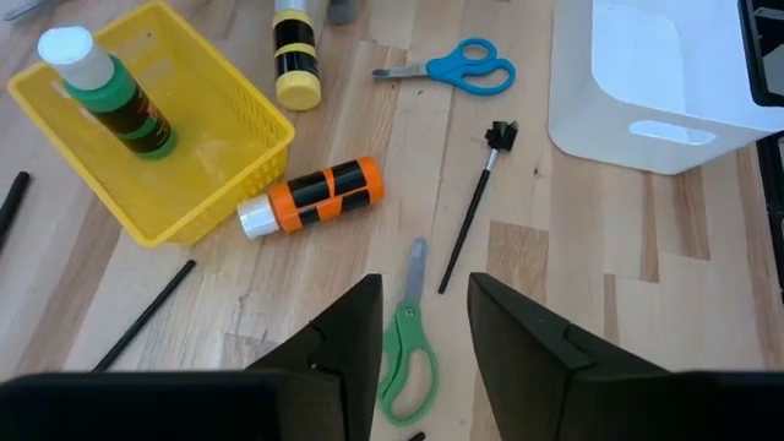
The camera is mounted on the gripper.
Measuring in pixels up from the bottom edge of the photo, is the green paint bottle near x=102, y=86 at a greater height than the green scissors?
yes
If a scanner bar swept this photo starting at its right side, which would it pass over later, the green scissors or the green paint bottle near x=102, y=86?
the green paint bottle
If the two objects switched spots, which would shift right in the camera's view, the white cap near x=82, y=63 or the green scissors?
the white cap
